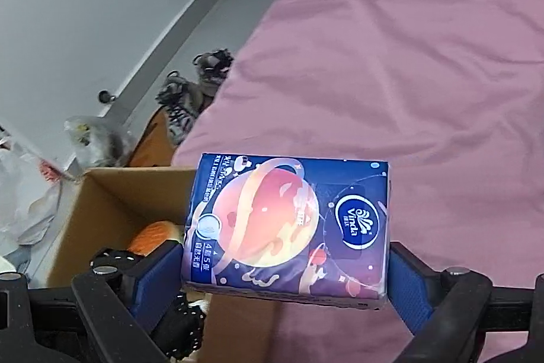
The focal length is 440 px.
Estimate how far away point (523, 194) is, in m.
0.275
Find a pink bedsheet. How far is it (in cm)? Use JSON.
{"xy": [432, 70], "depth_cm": 37.6}
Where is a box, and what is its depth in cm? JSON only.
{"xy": [274, 228], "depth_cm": 13.0}
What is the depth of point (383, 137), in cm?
36.1
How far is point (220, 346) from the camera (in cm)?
24.0
